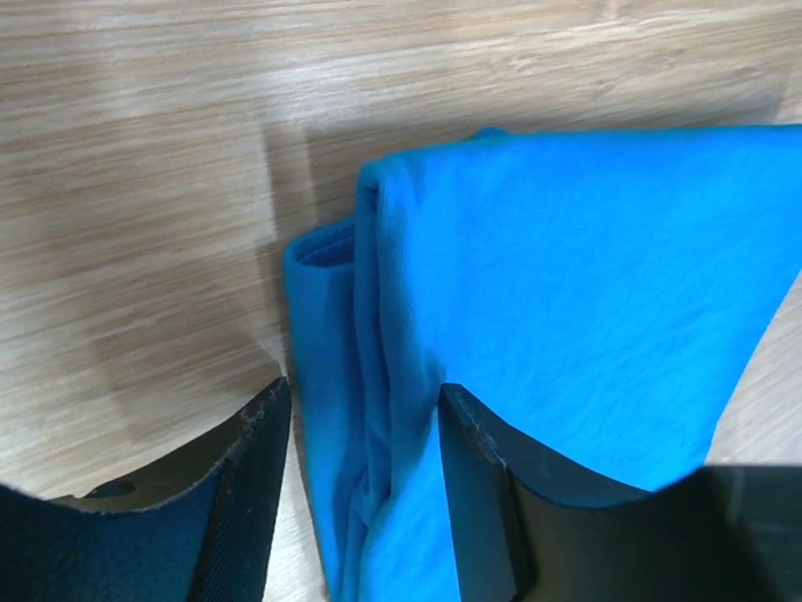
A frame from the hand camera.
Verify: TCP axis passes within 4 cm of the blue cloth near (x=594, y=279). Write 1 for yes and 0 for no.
0
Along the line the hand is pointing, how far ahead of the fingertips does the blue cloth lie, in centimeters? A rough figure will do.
4 cm
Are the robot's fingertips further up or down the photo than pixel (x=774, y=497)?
up
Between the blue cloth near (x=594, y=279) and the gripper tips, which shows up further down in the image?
the gripper tips
